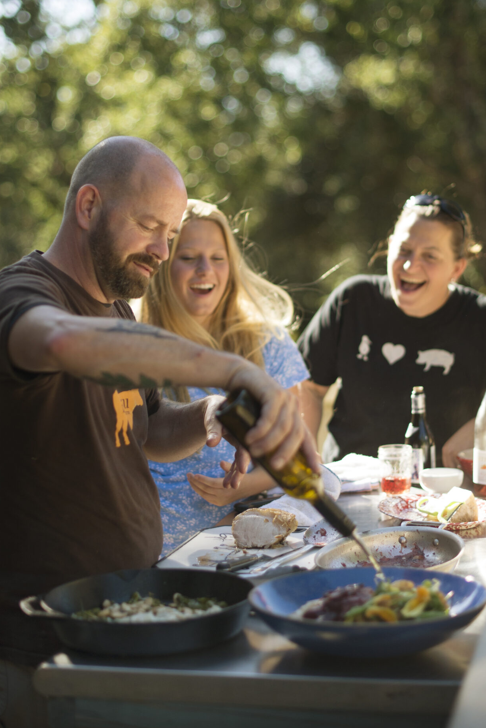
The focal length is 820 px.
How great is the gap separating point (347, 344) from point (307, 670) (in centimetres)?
233

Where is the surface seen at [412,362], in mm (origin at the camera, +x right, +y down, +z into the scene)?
(704, -7, 3408)

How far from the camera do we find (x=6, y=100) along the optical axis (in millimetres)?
14419

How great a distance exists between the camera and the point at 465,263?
344 centimetres

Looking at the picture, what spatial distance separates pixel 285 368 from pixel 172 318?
18.6 inches

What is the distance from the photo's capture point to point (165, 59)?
525 inches

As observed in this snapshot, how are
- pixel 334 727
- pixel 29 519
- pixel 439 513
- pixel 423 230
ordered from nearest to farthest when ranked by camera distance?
pixel 334 727, pixel 29 519, pixel 439 513, pixel 423 230

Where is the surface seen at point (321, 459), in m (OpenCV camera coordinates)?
(0.36, 0.44, 3.76)

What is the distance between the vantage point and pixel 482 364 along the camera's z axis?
338 cm

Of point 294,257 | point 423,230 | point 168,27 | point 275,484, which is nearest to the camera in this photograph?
point 275,484

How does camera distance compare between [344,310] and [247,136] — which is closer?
[344,310]

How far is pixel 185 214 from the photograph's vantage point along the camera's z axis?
2.95 m

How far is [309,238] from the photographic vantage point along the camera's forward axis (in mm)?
17941

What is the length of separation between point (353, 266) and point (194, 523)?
15.8 metres

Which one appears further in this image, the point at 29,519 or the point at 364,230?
the point at 364,230

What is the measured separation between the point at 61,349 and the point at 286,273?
53.4 ft

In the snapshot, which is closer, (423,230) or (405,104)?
(423,230)

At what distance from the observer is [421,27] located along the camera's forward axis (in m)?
11.4

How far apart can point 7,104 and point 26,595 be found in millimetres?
14368

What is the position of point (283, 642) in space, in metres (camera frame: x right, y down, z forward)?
(0.07, 0.48, 1.44)

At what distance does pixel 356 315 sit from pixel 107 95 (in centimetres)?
1216

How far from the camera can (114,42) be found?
13.5m

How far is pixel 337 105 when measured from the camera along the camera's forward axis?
1552 cm
